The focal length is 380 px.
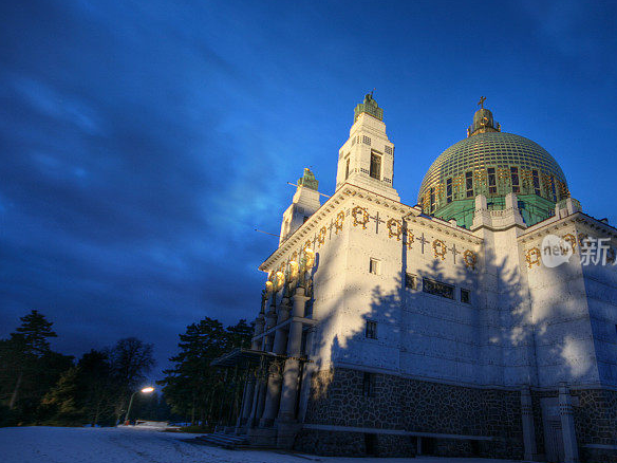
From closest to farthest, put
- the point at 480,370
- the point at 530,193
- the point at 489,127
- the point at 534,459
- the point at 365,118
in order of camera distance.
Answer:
the point at 534,459 < the point at 480,370 < the point at 365,118 < the point at 530,193 < the point at 489,127

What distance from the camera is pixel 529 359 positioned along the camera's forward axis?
19.5 meters

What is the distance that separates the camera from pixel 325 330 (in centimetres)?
1900

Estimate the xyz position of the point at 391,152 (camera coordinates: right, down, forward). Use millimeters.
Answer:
(5205, -4871, 23709)

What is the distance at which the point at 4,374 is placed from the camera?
4564cm

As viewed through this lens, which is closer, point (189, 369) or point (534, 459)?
point (534, 459)

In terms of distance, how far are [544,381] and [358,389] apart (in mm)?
10469

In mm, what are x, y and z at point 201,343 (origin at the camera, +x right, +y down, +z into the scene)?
(-10863, 11527, 40617)

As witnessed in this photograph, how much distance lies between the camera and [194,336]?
40984mm

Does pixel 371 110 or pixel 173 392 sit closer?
pixel 371 110

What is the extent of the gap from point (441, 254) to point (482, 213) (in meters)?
5.03

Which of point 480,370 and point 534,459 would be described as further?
point 480,370

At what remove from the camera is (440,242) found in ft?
74.6

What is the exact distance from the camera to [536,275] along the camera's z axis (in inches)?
833

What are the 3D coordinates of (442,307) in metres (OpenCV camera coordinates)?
(7.62, 4.30, 20.98)

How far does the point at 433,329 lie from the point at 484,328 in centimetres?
374

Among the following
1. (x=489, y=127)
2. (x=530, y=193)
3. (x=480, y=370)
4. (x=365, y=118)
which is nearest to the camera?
(x=480, y=370)

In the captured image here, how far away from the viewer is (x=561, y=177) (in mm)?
31444

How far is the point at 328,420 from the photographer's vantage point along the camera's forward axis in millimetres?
16147

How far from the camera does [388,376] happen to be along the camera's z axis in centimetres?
1773

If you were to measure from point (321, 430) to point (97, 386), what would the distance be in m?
45.0

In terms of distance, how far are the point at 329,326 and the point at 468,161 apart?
21.4 meters

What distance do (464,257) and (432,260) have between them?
8.78 ft
